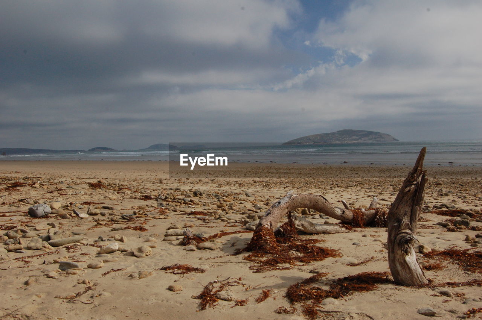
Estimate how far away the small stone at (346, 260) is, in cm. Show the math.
Endpoints: (335, 260), (358, 261)
Physical size: about 31.7 cm
Size in the image = sqrt((358 - 335)^2 + (261 - 260)^2) = 23 px
Focal length: about 300 px
Distance = focal length * physical size / size in the image = 300 * 31.7 / 23 = 413.5 cm
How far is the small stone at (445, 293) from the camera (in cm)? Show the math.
Endpoints: (437, 291), (453, 295)
Physical size: about 15.6 cm
Size in the image = sqrt((453 - 437)^2 + (295 - 291)^2) = 16 px
Distance = focal length * physical size / size in the image = 300 * 15.6 / 16 = 292.5 cm
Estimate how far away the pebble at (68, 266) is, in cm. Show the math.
Endpoints: (58, 266), (79, 266)
Physical size: about 27.2 cm
Size in the image = 79 - 58 = 21 px
Distance = focal length * physical size / size in the image = 300 * 27.2 / 21 = 388.6 cm
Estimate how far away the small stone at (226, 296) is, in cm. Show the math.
Endpoints: (215, 295), (233, 295)
Physical size: about 18.8 cm
Size in the image = 233 - 215 = 18 px
Distance = focal length * physical size / size in the image = 300 * 18.8 / 18 = 313.3 cm
